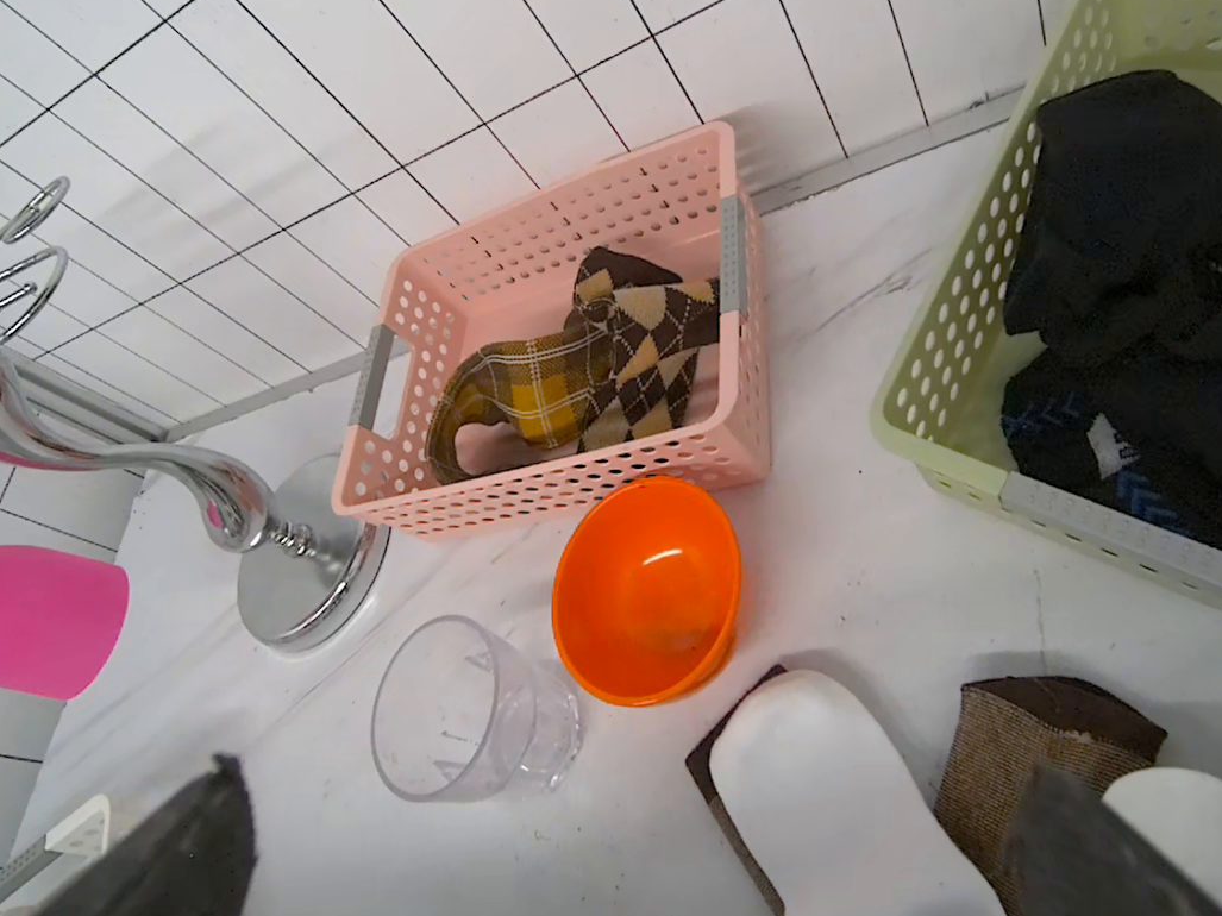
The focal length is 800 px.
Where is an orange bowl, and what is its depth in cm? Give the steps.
Position in the image: (653, 558)
Edge pixels: (556, 577), (738, 606)
Size in pixels = √((738 − 556)² + (606 − 577)²) = 184 px
True size ≈ 10.0 cm
Distance from the camera = focal length × true size / size in pixels = 800 × 10.0 / 184 = 43.5 cm
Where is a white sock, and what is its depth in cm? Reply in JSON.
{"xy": [891, 905], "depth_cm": 29.8}
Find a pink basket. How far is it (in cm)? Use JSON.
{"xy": [478, 286], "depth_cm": 65.6}
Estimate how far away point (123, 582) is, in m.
0.532
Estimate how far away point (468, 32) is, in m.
0.508
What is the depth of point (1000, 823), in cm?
32.5
